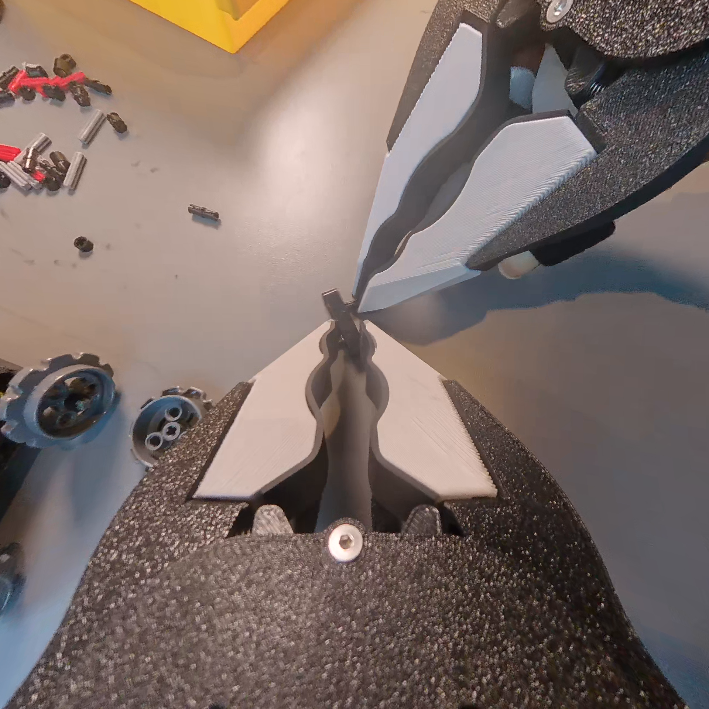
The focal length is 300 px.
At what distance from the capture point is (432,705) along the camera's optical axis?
3.7 cm

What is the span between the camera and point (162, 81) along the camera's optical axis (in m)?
0.193

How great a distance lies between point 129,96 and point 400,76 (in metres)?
0.176

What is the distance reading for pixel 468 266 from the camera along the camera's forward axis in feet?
0.326

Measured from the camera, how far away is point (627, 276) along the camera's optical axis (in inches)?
6.57

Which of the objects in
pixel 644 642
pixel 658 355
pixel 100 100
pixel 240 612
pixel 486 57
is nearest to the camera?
pixel 240 612

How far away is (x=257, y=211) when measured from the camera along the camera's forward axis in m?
0.172

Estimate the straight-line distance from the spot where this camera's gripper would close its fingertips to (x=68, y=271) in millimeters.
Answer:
157

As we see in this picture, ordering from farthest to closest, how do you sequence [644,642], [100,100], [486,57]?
[100,100], [644,642], [486,57]

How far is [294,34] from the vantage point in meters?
0.206

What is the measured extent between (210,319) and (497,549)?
15.3 cm

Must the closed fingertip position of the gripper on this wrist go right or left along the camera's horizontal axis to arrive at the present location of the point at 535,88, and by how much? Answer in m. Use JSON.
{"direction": "right", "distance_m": 0.058}

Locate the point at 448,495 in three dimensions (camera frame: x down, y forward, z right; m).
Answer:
(0.030, 0.064, 0.020)

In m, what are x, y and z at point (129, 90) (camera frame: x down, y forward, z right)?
(-0.169, 0.191, -0.145)

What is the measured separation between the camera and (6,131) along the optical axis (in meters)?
0.181

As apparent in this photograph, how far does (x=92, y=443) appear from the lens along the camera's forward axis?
0.139 meters

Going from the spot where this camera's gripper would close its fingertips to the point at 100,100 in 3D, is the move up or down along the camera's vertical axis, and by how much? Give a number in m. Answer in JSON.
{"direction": "up", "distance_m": 0.146}

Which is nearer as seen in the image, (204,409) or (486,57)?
(486,57)

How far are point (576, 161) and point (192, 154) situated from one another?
0.658 ft

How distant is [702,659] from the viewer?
12.4 centimetres

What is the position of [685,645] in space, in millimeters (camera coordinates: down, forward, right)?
(122, 125, 139)

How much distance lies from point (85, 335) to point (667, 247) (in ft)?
1.059

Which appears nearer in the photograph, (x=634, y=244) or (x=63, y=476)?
(x=63, y=476)

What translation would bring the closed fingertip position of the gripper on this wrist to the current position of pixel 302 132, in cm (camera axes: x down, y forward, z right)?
(-12.5, 3.4, -3.2)

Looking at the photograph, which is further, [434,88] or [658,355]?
[658,355]

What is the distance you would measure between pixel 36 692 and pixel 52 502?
0.133 m

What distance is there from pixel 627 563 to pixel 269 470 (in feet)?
0.552
